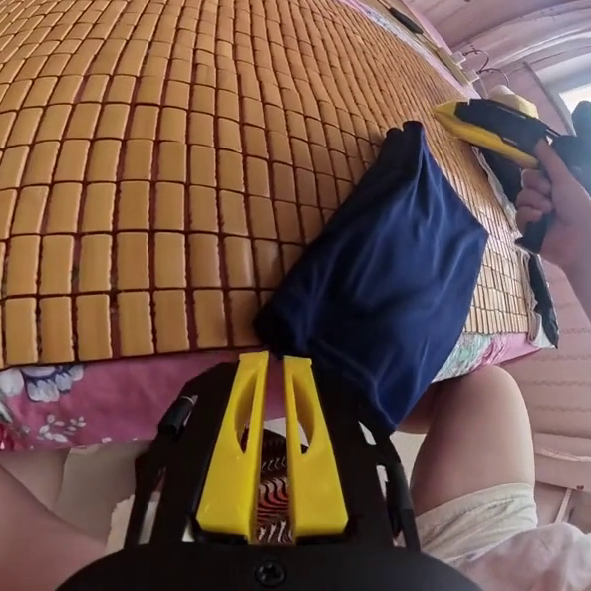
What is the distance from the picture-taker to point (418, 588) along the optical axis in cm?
3.2

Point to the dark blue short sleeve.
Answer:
(383, 264)

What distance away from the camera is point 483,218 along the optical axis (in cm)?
45.7

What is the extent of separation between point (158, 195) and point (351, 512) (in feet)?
0.619

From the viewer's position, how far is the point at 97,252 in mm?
137

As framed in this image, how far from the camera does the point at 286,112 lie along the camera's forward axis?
243 millimetres

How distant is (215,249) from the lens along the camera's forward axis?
17.4 centimetres

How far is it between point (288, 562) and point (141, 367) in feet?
0.431

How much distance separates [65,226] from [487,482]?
0.435m

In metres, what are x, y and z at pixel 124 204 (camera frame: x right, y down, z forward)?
(-0.102, -0.060, 0.151)

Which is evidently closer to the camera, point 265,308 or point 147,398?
point 147,398

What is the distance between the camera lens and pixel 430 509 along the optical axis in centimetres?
21.5

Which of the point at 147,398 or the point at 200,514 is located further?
the point at 147,398

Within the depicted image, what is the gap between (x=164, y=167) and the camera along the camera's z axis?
0.169m

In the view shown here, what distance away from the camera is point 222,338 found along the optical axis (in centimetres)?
16.2

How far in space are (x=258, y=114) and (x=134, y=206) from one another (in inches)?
5.55

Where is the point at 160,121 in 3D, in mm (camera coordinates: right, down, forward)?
(-94, -133, 175)

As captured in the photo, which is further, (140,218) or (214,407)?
(140,218)
